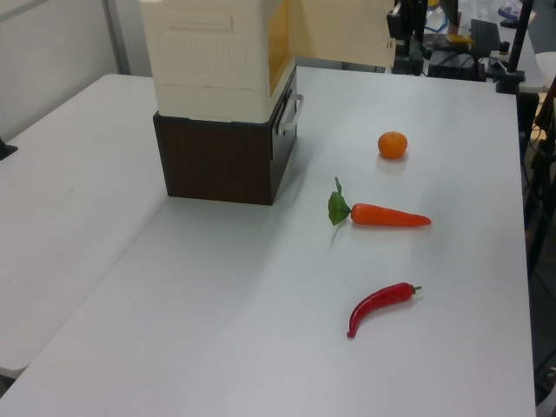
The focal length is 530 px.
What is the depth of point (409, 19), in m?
1.033
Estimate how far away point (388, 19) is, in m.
1.012
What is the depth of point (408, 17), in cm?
103.2
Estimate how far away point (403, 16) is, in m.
1.029
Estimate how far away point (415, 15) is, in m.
1.054
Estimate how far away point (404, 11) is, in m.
1.018
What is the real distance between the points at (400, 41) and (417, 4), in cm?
7.4
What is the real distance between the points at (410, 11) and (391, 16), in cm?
4.7
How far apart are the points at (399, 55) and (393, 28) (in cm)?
7.4
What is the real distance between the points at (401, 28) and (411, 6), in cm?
4.4
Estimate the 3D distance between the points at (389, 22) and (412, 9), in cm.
5.2
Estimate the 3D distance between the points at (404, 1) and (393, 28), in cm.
5.1
